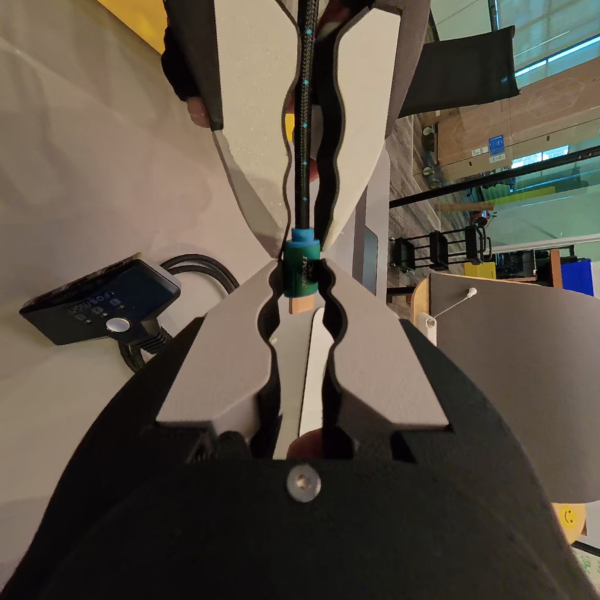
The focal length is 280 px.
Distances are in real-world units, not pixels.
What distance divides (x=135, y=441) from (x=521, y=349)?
48.5 centimetres

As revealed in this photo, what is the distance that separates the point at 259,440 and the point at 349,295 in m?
0.314

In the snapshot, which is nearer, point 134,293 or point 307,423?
point 134,293

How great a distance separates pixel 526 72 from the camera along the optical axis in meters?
4.390

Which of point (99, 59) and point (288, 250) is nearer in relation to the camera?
point (288, 250)

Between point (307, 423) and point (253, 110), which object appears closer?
point (253, 110)

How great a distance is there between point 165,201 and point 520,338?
49.0 cm

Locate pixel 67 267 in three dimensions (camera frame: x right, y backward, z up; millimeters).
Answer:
(-181, -218, 26)

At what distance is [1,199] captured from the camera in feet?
0.627

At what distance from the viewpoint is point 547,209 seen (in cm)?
390.5

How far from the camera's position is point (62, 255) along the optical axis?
0.708 ft

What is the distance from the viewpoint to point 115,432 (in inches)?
2.45

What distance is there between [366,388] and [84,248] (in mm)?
254

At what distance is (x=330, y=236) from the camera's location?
0.134 m

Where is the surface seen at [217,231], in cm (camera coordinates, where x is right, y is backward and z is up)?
(-9.7, -32.5, 8.1)

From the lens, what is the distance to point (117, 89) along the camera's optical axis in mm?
247

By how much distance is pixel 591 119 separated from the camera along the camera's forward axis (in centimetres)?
262.4

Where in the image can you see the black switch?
(102,304)
